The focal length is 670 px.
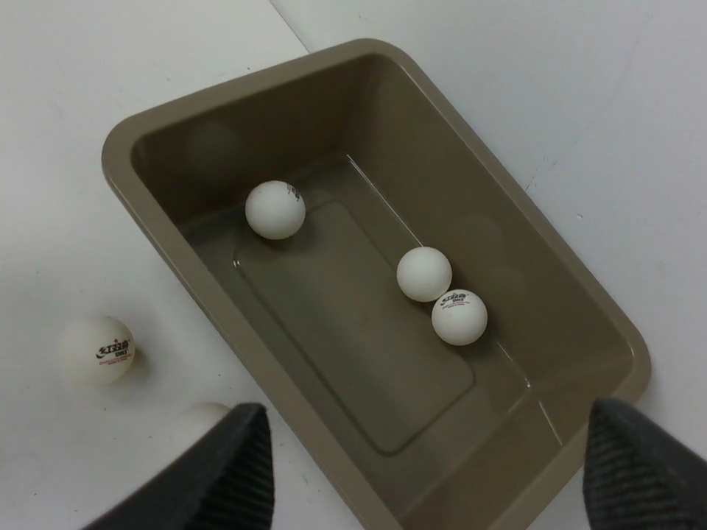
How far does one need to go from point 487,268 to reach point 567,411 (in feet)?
0.384

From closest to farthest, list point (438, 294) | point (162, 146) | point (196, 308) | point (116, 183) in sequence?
point (116, 183) → point (162, 146) → point (196, 308) → point (438, 294)

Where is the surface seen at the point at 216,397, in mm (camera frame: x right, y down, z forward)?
(-84, 81, 417)

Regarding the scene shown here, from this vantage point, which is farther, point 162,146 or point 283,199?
point 283,199

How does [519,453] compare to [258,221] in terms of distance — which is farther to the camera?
[258,221]

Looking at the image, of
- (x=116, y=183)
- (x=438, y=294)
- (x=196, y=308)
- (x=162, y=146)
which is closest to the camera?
(x=116, y=183)

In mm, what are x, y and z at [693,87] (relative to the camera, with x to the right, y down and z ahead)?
(182, -95, 347)

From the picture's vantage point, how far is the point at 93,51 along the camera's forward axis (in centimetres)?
50.2

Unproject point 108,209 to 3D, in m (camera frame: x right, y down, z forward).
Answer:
(-0.158, -0.036, 0.450)

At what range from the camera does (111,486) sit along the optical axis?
377 mm

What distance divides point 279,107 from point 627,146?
0.723ft

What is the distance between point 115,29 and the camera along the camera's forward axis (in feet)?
1.697

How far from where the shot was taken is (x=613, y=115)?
38.9cm

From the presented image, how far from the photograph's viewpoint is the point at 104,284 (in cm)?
42.7

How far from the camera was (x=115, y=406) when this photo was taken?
39.7 cm

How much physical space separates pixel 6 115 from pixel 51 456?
22.6 centimetres

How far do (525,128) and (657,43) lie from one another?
105 mm

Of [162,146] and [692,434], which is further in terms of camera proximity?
[692,434]

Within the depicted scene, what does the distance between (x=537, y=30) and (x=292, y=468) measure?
307 mm

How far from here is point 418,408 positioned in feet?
1.492

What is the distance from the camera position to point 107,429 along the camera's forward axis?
390mm

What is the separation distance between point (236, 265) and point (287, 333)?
0.191ft

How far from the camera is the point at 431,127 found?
1.538 feet
